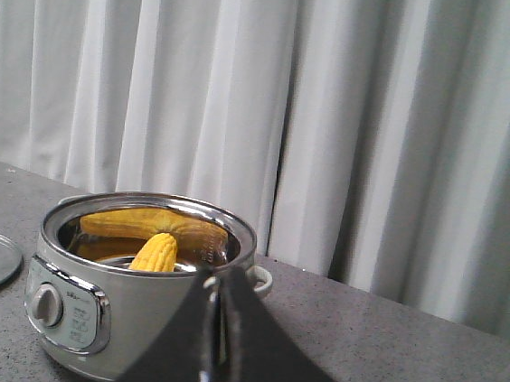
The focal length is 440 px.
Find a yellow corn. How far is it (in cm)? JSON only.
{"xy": [155, 252], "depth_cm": 50.1}
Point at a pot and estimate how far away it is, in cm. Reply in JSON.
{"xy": [139, 306], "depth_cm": 38.5}
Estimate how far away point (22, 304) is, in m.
0.544
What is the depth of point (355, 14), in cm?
66.3
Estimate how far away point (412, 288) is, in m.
0.725
